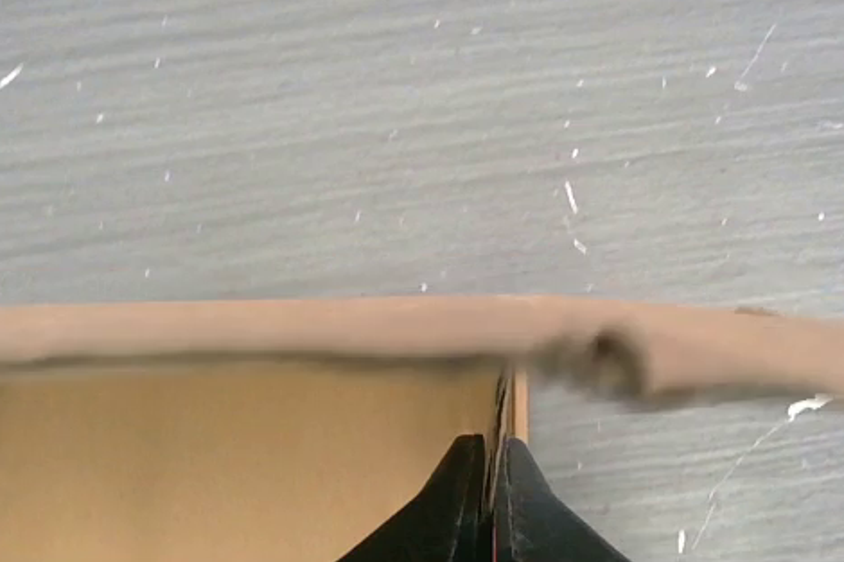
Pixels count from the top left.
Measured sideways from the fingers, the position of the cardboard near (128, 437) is 165 mm left.
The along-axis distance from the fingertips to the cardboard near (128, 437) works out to 98 mm.
